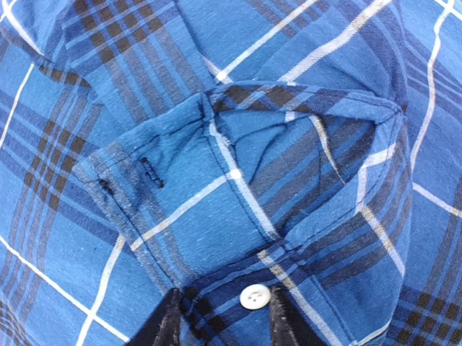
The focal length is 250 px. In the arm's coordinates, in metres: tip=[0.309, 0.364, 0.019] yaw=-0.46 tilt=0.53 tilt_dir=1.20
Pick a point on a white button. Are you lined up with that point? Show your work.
White button: at (254, 296)
Spot straight below the gripper: (225, 299)
Offset right in the image ≈ 0.012 m
Offset up in the image ≈ 0.004 m
Image right, in the arm's axes = (cos(yaw), sin(yaw)) = (cos(-0.46), sin(-0.46)) = (0.896, -0.444)
Image up, in the arm's axes = (-sin(yaw), cos(yaw)) = (0.444, 0.896)
Move = offset right · image right + offset up · image up = 0.012 · (0.896, -0.444) + 0.004 · (0.444, 0.896) = (0.013, -0.002) m
Goal = tip + move = (0.309, 0.364) + (0.013, -0.002) = (0.322, 0.362) m
Length of the move = √(0.013² + (-0.002)²) = 0.013 m
Lined up (within 0.02 m)? 0.013 < 0.02, so yes
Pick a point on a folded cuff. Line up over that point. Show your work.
Folded cuff: at (238, 179)
Spot straight below the gripper: (225, 299)
Offset right in the image ≈ 0.006 m
Offset up in the image ≈ 0.050 m
Image right, in the arm's axes = (cos(yaw), sin(yaw)) = (cos(-0.46), sin(-0.46)) = (0.896, -0.444)
Image up, in the arm's axes = (-sin(yaw), cos(yaw)) = (0.444, 0.896)
Move = offset right · image right + offset up · image up = 0.006 · (0.896, -0.444) + 0.050 · (0.444, 0.896) = (0.028, 0.042) m
Goal = tip + move = (0.309, 0.364) + (0.028, 0.042) = (0.337, 0.406) m
Length of the move = √(0.028² + 0.042²) = 0.050 m
Lined up to begin with (within 0.02 m)? 0.050 ≥ 0.02, so no
